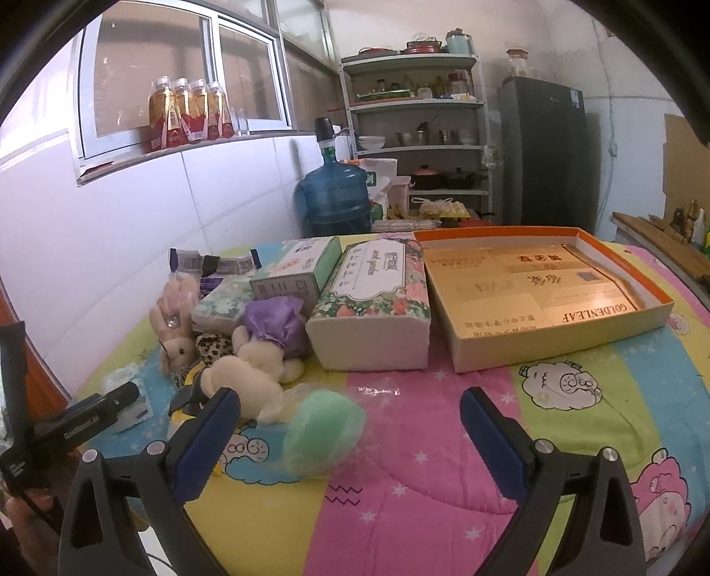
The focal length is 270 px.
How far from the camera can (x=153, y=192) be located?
0.38 metres

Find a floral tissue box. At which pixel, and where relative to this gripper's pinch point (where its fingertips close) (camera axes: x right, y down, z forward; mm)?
(377, 305), offset (16, -39, 51)

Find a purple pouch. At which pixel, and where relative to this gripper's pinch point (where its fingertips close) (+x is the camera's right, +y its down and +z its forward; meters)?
(278, 326), offset (-0.056, -0.024, 0.070)

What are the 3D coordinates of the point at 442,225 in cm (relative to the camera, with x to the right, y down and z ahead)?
(45.4, -41.9, 126.4)

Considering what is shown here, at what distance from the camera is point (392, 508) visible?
119mm

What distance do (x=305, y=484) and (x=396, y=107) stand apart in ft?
7.23

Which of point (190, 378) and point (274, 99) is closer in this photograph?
point (190, 378)

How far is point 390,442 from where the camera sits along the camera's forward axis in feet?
0.51

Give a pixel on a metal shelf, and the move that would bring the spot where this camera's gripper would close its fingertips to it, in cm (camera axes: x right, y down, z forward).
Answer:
[417,128], offset (52.7, -148.7, 165.1)

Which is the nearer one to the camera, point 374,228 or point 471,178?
point 374,228

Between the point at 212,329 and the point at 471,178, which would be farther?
the point at 471,178

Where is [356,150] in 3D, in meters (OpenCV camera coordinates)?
(0.039, -1.162, 1.746)

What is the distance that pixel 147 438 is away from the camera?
0.17 m

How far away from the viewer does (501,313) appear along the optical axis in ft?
0.75

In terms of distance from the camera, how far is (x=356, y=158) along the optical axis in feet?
5.79

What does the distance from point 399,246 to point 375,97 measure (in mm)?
1901

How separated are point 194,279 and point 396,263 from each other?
0.22m

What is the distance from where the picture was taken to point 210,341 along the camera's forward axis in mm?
214

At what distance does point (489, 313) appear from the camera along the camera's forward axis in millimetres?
231

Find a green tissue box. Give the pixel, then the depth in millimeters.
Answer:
[297,267], 229 millimeters

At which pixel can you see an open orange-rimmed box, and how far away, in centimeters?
(546, 283), 25.5 centimeters

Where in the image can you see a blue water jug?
(335, 196)

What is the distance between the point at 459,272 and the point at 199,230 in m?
0.53
